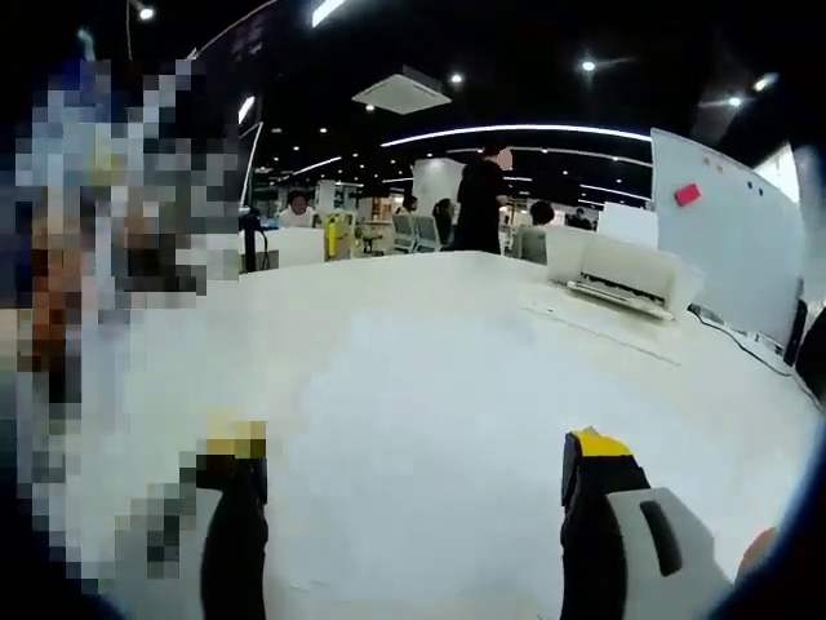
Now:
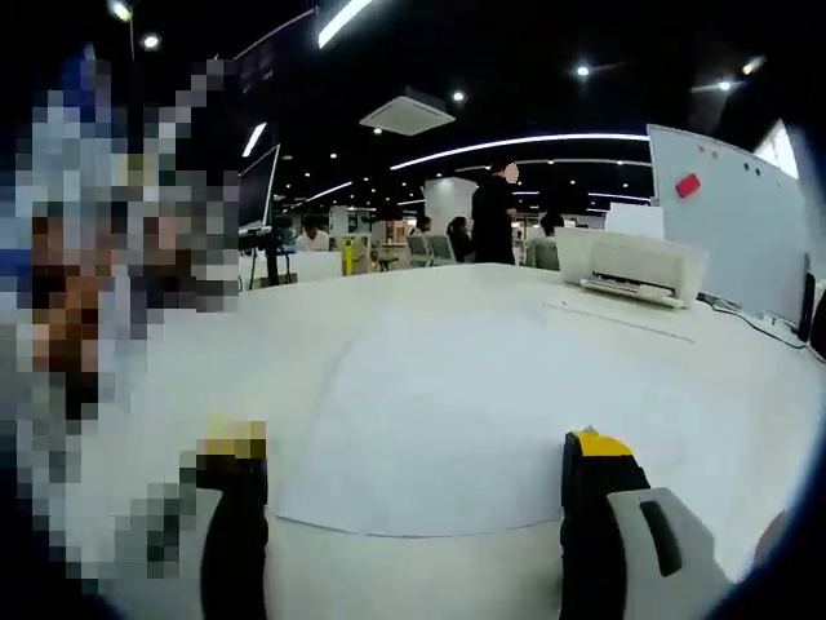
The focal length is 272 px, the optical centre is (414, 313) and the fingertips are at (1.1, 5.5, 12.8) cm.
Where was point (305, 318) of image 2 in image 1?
[289, 308]
